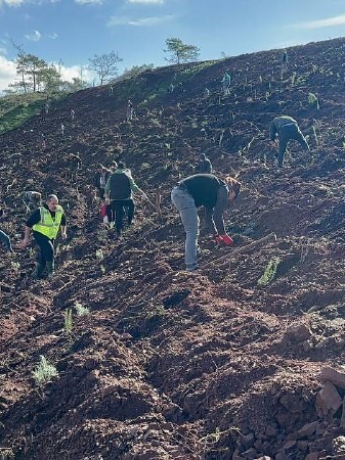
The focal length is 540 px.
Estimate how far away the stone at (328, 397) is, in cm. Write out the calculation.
Edge pixels: (327, 381), (327, 415)
Physical size: about 21.4 cm
Size in pixels = 415 - 381 = 34 px
Depth = focal length * physical size / size in pixels = 540 * 21.4 / 34 = 339.9 cm
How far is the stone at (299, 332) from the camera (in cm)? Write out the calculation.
Edge pixels: (283, 333), (312, 333)
Physical size: about 23.8 cm
Size in pixels = 312 - 283 = 29 px
Depth = focal length * physical size / size in pixels = 540 * 23.8 / 29 = 443.2 cm
